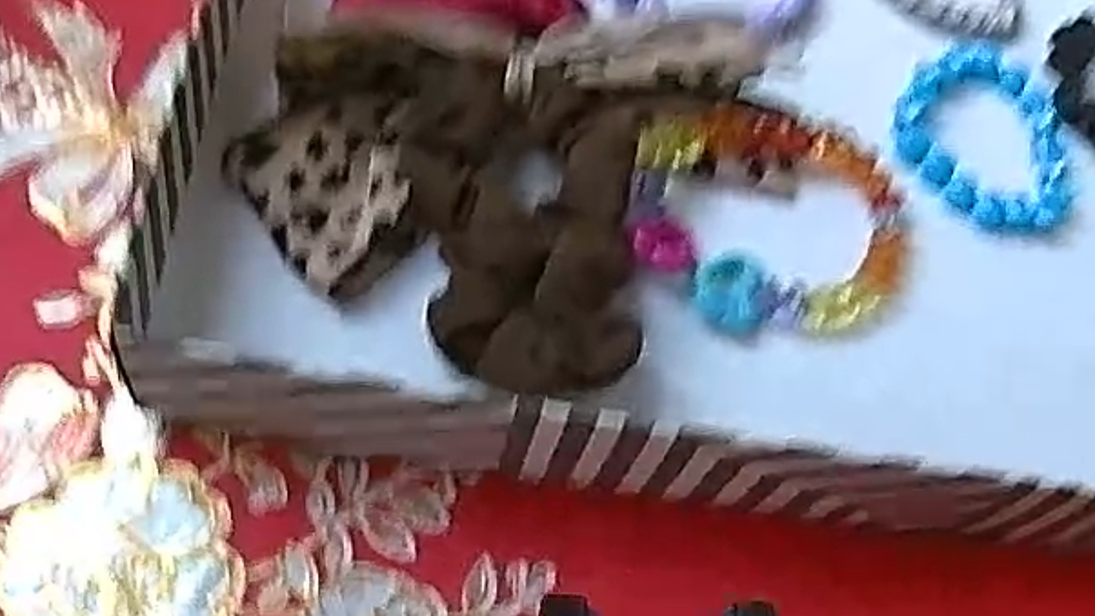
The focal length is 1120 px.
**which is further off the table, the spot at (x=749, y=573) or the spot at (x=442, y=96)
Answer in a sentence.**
It's the spot at (x=442, y=96).

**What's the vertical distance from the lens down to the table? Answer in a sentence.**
The camera is at 9 inches.

